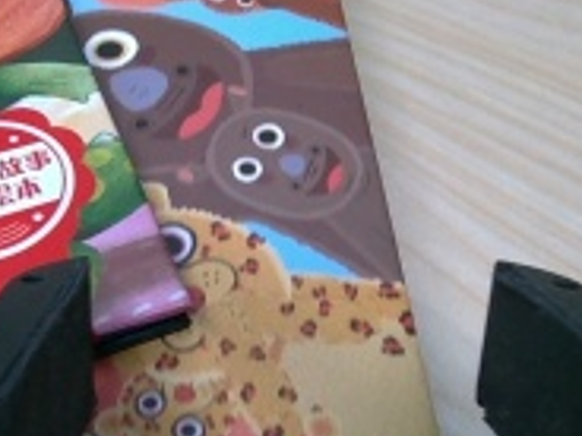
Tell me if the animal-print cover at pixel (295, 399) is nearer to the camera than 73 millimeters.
No
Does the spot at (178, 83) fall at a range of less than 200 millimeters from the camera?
Yes
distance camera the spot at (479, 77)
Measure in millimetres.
Close to 195 millimeters.
